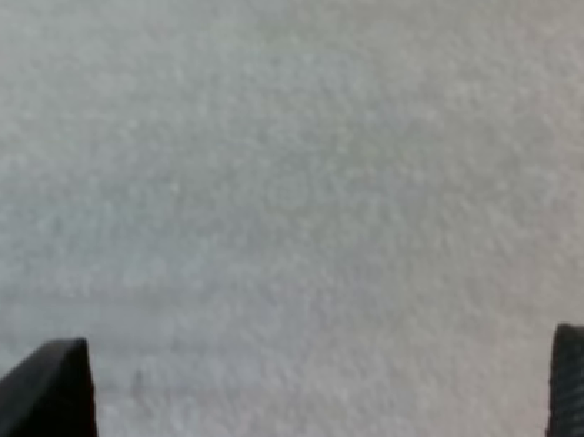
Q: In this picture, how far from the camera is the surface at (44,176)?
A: The camera is 47.4 cm from the surface at (44,176).
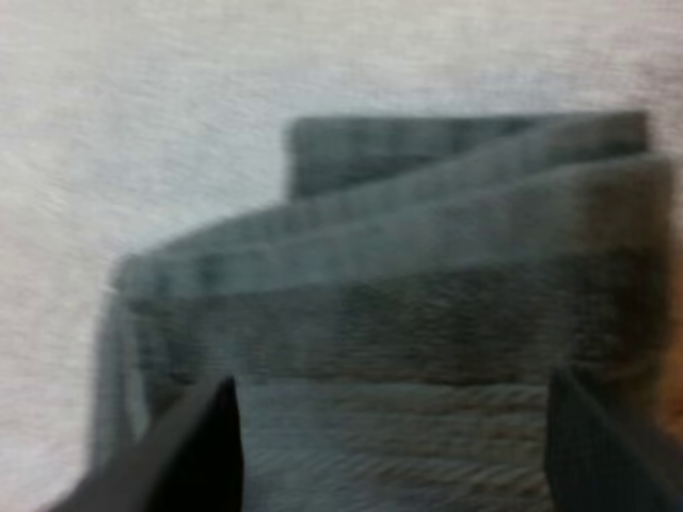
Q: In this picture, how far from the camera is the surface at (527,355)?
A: The camera is 14.0 cm from the surface at (527,355).
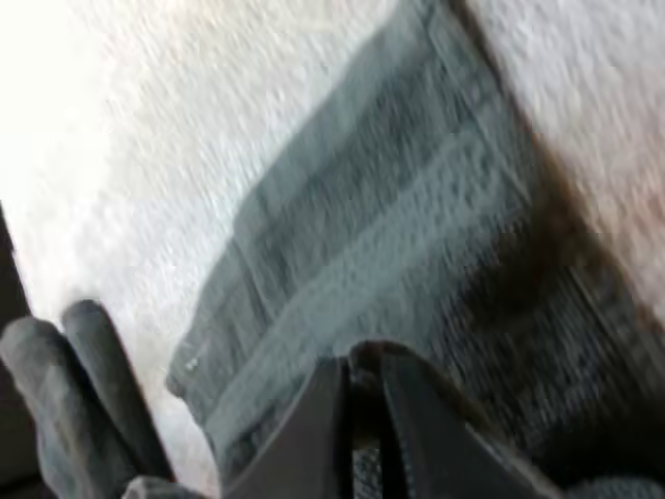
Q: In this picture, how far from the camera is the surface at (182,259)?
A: The camera is 34.6 cm from the surface at (182,259).
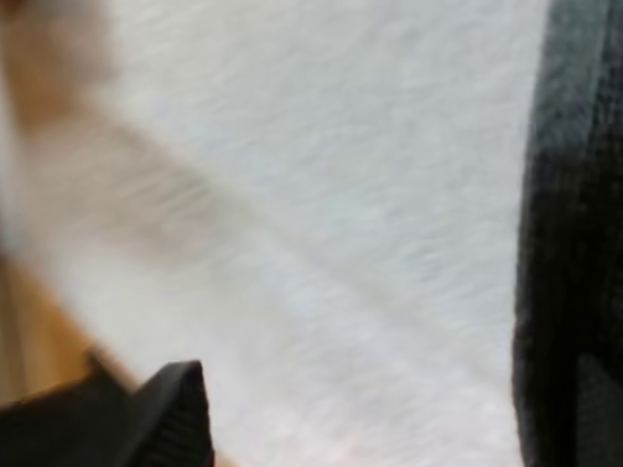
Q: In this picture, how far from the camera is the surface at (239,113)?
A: The camera is 28.1 cm from the surface at (239,113).
